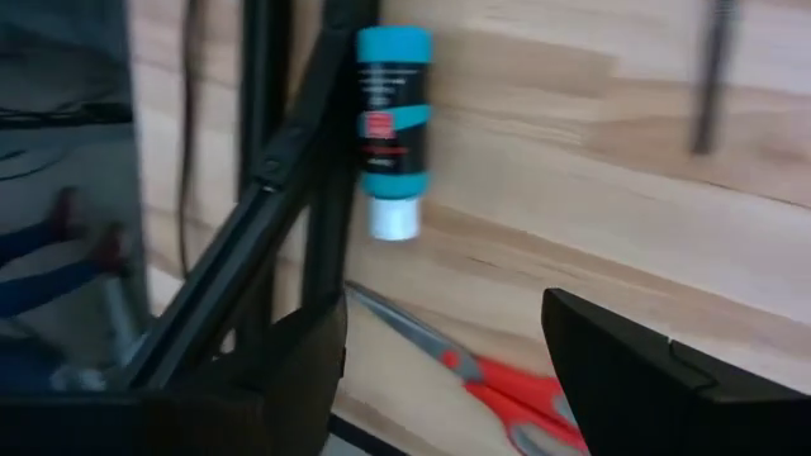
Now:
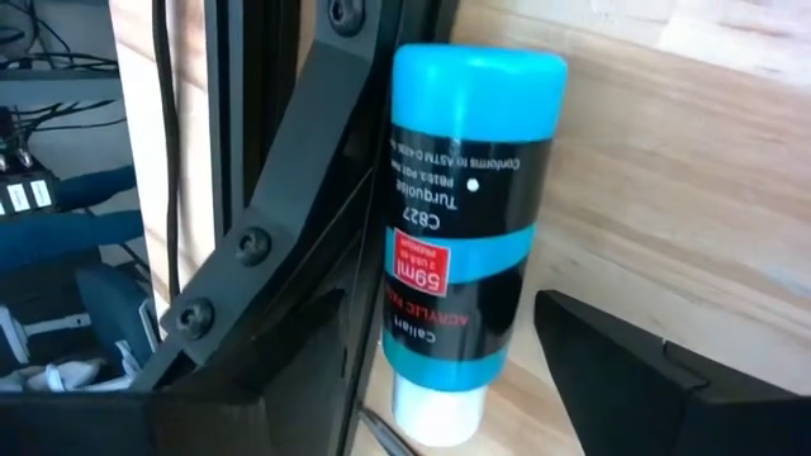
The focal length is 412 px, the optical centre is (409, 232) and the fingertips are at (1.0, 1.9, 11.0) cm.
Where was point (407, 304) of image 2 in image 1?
[375, 148]
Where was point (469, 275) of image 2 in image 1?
[403, 122]
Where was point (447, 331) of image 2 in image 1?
[397, 152]
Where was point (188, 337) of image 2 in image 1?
[268, 174]
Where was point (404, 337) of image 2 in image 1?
[375, 168]
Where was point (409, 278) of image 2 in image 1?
[376, 133]
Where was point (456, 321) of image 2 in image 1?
[400, 146]
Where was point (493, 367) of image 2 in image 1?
[422, 182]
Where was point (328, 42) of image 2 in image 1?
[330, 27]
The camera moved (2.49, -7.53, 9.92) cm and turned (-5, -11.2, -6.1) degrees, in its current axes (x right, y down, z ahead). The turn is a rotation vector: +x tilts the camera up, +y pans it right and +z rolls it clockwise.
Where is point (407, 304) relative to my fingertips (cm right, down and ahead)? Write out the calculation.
In image 1: (375, 148)
Lens distortion: small
With the camera's turn undone = (375, 148) rotated by (5, 11.2, 6.1) degrees = (467, 110)
Disparity in y = 110 - 304 = -194 px
Pixels from centre = 110 - 232 = -122 px
Depth = (focal length · move down - pixels from centre · move ahead) / disparity = (412 · (-7.53) - (-122) · 9.92) / (-194) = (-3102.36 - (-1210.24)) / (-194) = -1892.12 / (-194) = 9.8 cm
Right of the camera = (x - centre x) · depth / focal length = (407 - 409) · 9.8 / 412 = 0.0 cm
Down from the camera = (y - centre y) · depth / focal length = (304 - 232) · 9.8 / 412 = 1.7 cm
Offset = (right, down, depth) - fingertips = (0.0, 1.7, 9.8) - (1.0, 1.9, 11.0) = (-1.0, -0.2, -1.2) cm
Between the fingers? yes
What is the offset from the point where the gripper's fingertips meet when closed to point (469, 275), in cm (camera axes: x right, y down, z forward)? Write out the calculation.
In image 1: (403, 122)
Lens distortion: small
With the camera's turn undone = (403, 122) rotated by (5, 11.2, 6.1) degrees = (500, 84)
Disparity in y = 84 - 275 = -191 px
Pixels from centre = 84 - 232 = -148 px
Depth = (focal length · move down - pixels from centre · move ahead) / disparity = (412 · (-7.53) - (-148) · 9.92) / (-191) = (-3102.36 - (-1468.16)) / (-191) = -1634.2 / (-191) = 8.6 cm
Right of the camera = (x - centre x) · depth / focal length = (469 - 409) · 8.6 / 412 = 1.3 cm
Down from the camera = (y - centre y) · depth / focal length = (275 - 232) · 8.6 / 412 = 0.9 cm
Offset = (right, down, depth) - fingertips = (1.3, 0.9, 8.6) - (1.0, 1.9, 11.0) = (0.3, -1.0, -2.4) cm
Between the fingers? maybe
